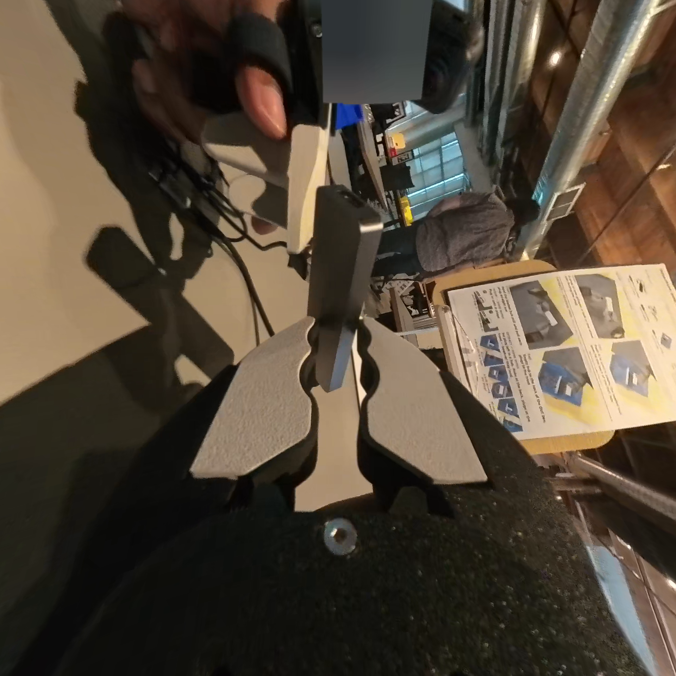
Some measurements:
1. Distance of the point at (x=589, y=157) relative to the point at (x=186, y=123)? (Unit: cm)
575.0
2. Not the pixel distance, the real one: how far is the point at (x=9, y=560) from the point at (x=415, y=382)? (Unit: cm)
14.6
3. Compared with the point at (x=186, y=123), is the point at (x=415, y=382) farther from the camera? Answer yes or no.
No.
4. In this image, which is closer: the point at (x=589, y=157) or the point at (x=243, y=403)?
point at (x=243, y=403)
5. Measured from the camera, is the point at (x=68, y=195) farther than the point at (x=597, y=166)? Answer yes or no.
No.
6. Range to the point at (x=9, y=560)? (Unit: cm)
9.4
